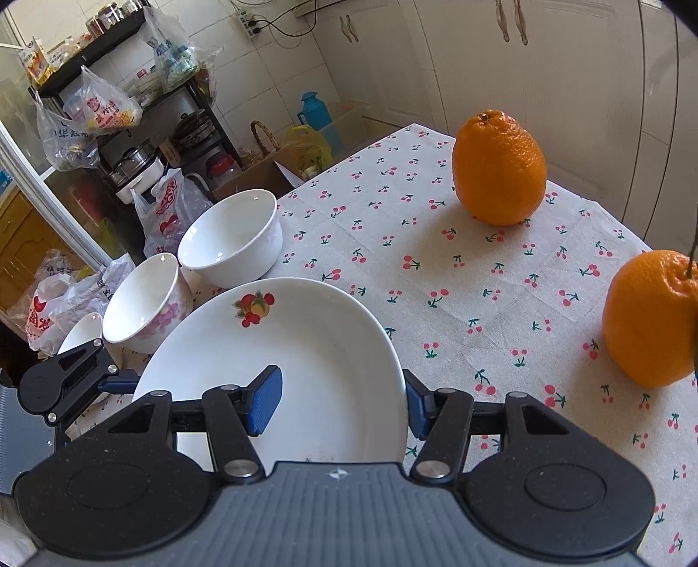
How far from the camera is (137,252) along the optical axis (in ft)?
4.20

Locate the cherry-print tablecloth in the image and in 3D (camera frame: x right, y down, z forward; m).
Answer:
(436, 279), at (0.074, -0.015, 0.237)

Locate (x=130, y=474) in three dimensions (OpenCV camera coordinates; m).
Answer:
(-0.041, 0.034, 0.047)

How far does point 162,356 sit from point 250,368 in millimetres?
56

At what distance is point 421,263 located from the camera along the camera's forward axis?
0.25 meters

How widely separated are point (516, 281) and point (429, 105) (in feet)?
3.86

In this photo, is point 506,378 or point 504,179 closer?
point 506,378

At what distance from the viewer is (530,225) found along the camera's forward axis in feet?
0.77

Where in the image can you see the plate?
(320, 378)

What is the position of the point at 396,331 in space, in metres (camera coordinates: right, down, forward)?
(0.041, 0.022, 0.223)

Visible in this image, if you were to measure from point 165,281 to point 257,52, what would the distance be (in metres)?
1.59

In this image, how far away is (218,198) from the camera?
1025mm

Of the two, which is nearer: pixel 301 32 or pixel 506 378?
pixel 506 378

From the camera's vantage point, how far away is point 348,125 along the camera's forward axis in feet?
4.96

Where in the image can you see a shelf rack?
[90,55]

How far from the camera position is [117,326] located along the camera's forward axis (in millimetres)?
283

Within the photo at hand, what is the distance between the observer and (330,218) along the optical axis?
32.5 cm

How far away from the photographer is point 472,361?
0.19 meters

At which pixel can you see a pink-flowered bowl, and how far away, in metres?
(146, 305), 0.321 metres

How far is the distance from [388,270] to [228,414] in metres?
0.20
